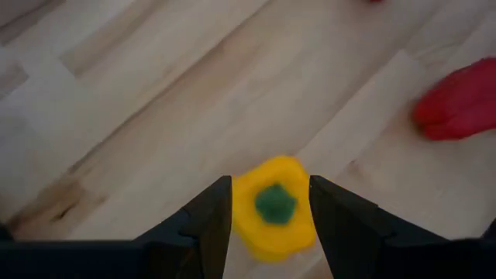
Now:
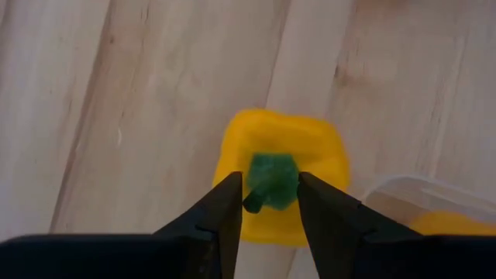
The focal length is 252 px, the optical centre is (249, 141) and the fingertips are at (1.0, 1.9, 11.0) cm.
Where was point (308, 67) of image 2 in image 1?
[337, 147]
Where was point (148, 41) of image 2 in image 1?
[245, 66]
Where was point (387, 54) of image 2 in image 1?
[391, 172]
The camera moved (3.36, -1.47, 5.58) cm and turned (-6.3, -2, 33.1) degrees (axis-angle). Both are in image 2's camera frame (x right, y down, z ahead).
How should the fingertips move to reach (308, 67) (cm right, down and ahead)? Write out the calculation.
Match in image 1: (337, 147)
Lens distortion: small
With the camera's turn undone = (337, 147) rotated by (6.3, 2, -33.1) degrees = (329, 68)
Parallax in x = 329 − 308 = 21 px
Pixels from centre = 329 − 249 = 80 px
Depth = (focal length × move right − pixels from centre × move ahead) ÷ parallax = (252 × 3.36 − 80 × 5.58) ÷ 21 = (846.72 − 446.4) ÷ 21 = 400.32 ÷ 21 = 19.1 cm
Right of the camera = (x − centre x) × depth ÷ focal length = (308 − 249) × 19.1 ÷ 252 = 4.5 cm
Down from the camera = (y − centre y) × depth ÷ focal length = (67 − 141) × 19.1 ÷ 252 = -5.6 cm
From the fingertips = (right, down, depth) − fingertips = (4.5, -5.6, 19.1) − (1.0, 1.9, 11.0) = (3.5, -7.5, 8.1) cm
Between the fingers? no
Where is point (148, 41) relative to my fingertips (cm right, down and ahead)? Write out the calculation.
Match in image 1: (245, 66)
Lens distortion: small
With the camera's turn undone = (245, 66) rotated by (6.3, 2, -33.1) degrees = (204, 49)
Parallax in x = 204 − 148 = 56 px
Pixels from centre = 204 − 249 = -45 px
Depth = (focal length × move right − pixels from centre × move ahead) ÷ parallax = (252 × 3.36 − (-45) × 5.58) ÷ 56 = (846.72 − (-251.1)) ÷ 56 = 1097.82 ÷ 56 = 19.6 cm
Right of the camera ≈ -8.0 cm
Down from the camera ≈ -7.9 cm
From the fingertips = (right, down, depth) − fingertips = (-8.0, -7.9, 19.6) − (1.0, 1.9, 11.0) = (-9.0, -9.8, 8.6) cm
Between the fingers? no
